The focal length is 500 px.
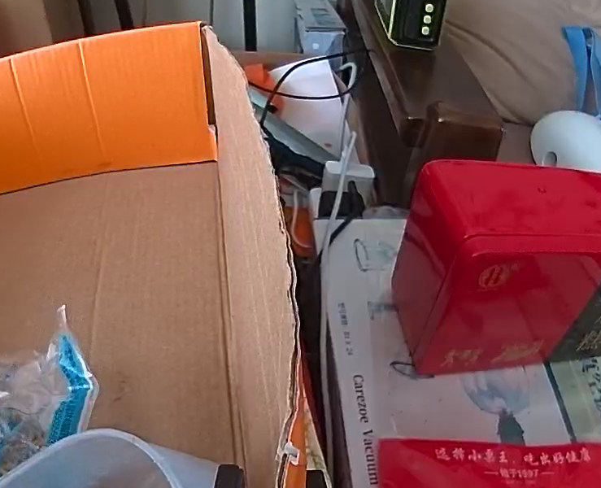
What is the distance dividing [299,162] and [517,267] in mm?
409

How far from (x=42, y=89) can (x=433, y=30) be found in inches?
16.47

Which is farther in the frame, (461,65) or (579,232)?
(461,65)

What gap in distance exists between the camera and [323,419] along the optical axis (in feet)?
0.981

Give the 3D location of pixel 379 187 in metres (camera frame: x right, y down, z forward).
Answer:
(0.085, -0.063, 0.538)

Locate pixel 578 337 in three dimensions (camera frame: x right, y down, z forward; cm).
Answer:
(19.3, 5.5, 30.5)

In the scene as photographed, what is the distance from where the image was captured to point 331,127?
0.689 meters

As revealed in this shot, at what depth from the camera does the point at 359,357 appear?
0.316 meters

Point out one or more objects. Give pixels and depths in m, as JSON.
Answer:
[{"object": "red pouch", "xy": [508, 475], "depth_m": 0.254}, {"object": "open cardboard box", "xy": [37, 121], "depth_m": 0.275}, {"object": "red tin", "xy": [541, 267], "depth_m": 0.248}]

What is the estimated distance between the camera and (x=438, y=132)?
1.396 feet

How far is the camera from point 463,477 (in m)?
0.251

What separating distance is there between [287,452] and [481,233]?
18.1cm

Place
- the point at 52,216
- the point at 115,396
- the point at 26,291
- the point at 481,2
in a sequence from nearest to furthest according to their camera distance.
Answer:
the point at 115,396
the point at 26,291
the point at 52,216
the point at 481,2

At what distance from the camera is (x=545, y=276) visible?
25.2cm

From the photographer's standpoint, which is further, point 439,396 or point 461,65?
point 461,65

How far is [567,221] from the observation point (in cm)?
25.6

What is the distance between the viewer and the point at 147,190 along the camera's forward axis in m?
0.296

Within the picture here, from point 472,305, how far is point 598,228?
9.3 centimetres
